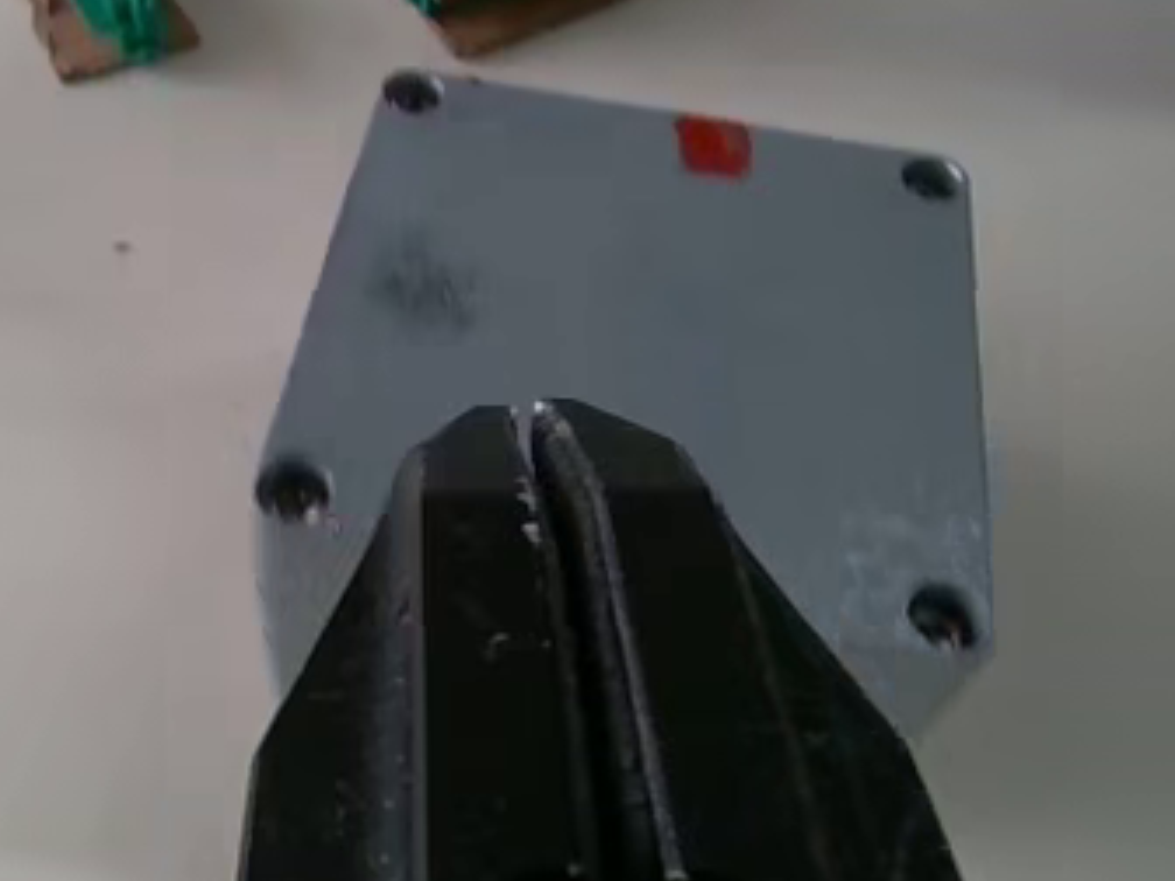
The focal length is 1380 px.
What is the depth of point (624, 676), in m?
0.065
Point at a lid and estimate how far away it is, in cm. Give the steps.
Pixel: (673, 309)
Endpoints: (285, 376), (980, 423)
Size in pixels = √((980 − 285)² + (423 − 376)²) = 697 px
True size ≈ 7.9 cm
Distance from the camera = focal length × true size / size in pixels = 1380 × 7.9 / 697 = 15.6 cm
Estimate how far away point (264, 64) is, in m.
0.269
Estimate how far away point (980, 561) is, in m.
0.145
